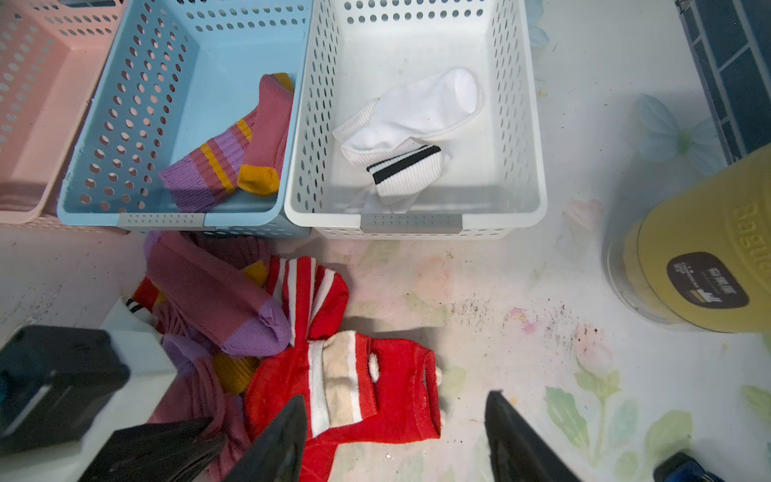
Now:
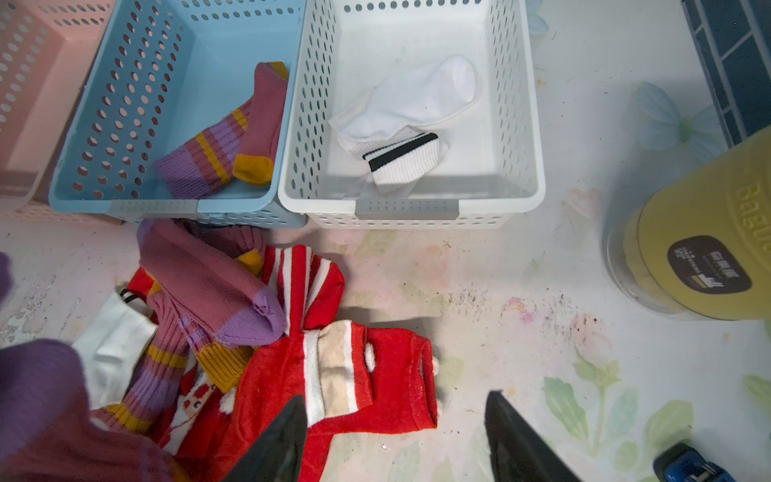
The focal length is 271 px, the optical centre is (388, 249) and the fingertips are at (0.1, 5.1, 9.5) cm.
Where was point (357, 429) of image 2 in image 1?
[362, 438]
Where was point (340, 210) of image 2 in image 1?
[345, 224]
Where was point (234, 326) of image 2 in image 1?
[240, 338]
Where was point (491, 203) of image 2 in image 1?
[493, 217]
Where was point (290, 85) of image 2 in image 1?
[296, 99]
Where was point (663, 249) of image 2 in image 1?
[663, 263]
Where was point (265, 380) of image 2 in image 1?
[271, 391]
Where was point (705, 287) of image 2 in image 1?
[704, 302]
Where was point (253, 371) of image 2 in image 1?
[260, 382]
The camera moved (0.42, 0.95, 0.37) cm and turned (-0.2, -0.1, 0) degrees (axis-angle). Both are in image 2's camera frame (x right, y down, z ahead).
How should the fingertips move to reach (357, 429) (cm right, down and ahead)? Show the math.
In image 1: (362, 438)
Lens distortion: small
Without the rotation = (362, 438) rotated by (0.2, 0.1, 0) degrees = (363, 437)
Parallax in y = 437 - 429 = 8 px, too small to triangulate
Depth by eye ≈ 24.5 cm
Right of the camera ≈ -2.8 cm
Down from the camera ≈ 15.1 cm
From the fingertips = (right, down, depth) - fingertips = (-2.8, 15.1, 24.5) - (0.1, 5.1, 9.5) = (-2.9, 10.0, 15.0) cm
Is that point where the fingertips would close? no
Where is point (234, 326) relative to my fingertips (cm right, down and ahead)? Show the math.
In image 1: (240, 338)
Lens distortion: small, but non-square pixels can throw off triangulation
Depth by eye ≈ 23.7 cm
Right of the camera ≈ -13.5 cm
Down from the camera ≈ 6.3 cm
From the fingertips = (right, down, depth) - fingertips = (-13.5, 6.3, 23.7) - (0.1, 5.1, 9.5) = (-13.6, 1.2, 14.2) cm
Is that point where the fingertips would close? no
